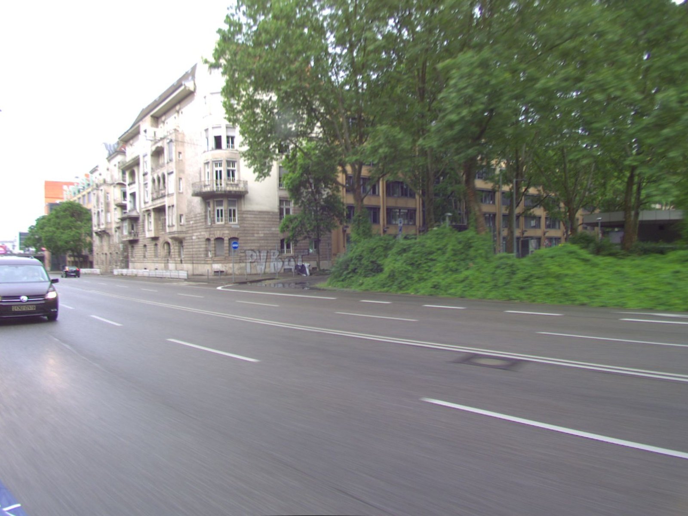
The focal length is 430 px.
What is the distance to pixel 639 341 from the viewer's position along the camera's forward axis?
28.5 feet

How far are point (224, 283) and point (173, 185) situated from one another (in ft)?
54.5

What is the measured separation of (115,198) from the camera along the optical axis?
2528 inches

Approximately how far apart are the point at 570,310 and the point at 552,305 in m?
2.31

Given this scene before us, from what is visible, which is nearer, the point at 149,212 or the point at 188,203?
the point at 188,203

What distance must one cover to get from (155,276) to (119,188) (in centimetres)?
2759

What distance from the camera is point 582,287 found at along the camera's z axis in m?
16.4

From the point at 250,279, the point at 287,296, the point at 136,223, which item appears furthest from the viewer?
the point at 136,223

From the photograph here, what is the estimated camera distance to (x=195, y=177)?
137 feet

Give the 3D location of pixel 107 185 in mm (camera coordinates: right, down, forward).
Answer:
(-37781, -11281, 66197)

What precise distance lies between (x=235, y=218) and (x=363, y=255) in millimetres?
24998

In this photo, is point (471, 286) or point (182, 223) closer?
point (471, 286)

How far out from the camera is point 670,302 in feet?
48.1

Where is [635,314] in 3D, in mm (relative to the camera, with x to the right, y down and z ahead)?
(8499, 1622, 13151)

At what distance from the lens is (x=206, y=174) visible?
133 ft

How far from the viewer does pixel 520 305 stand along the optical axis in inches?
641

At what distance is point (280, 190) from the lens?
42.6 meters

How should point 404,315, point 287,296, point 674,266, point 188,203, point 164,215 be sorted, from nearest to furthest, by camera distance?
point 404,315, point 674,266, point 287,296, point 188,203, point 164,215

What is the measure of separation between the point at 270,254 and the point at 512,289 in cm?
2778

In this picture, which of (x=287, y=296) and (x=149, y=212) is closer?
(x=287, y=296)

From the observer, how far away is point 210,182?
3840 cm

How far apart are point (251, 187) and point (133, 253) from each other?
26694 millimetres

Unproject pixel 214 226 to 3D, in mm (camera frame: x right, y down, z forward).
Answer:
(-12115, -2836, 39317)
